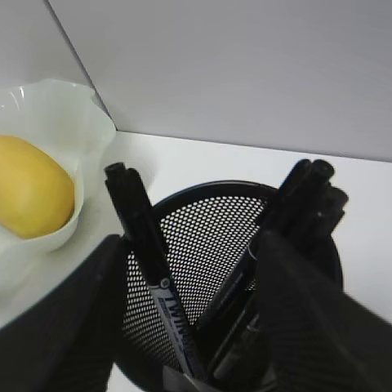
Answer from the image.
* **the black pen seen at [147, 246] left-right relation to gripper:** Left
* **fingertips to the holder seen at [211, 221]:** 2 inches
